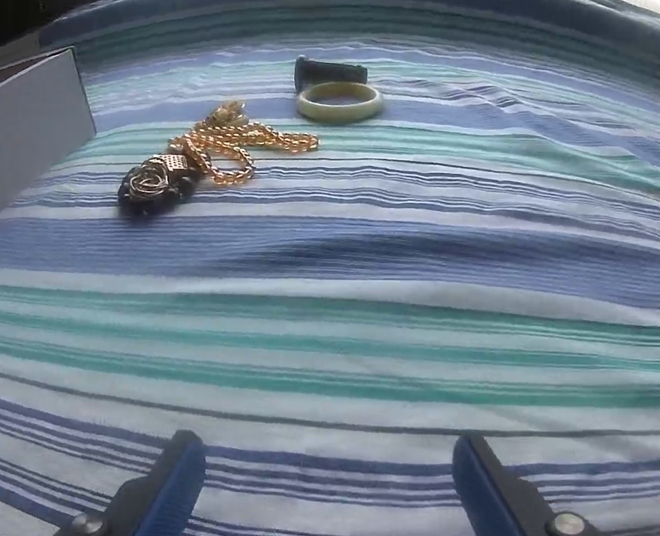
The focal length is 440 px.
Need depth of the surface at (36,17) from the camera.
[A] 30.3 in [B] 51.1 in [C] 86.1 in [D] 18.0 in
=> [A]
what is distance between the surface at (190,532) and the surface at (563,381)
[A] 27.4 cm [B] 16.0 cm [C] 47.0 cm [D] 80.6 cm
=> [B]
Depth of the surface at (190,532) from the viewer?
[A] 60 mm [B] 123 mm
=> [B]
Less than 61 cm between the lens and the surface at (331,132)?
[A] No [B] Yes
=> [B]
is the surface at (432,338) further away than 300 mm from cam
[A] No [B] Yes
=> [A]
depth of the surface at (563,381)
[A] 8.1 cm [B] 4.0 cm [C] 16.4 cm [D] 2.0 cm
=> [C]
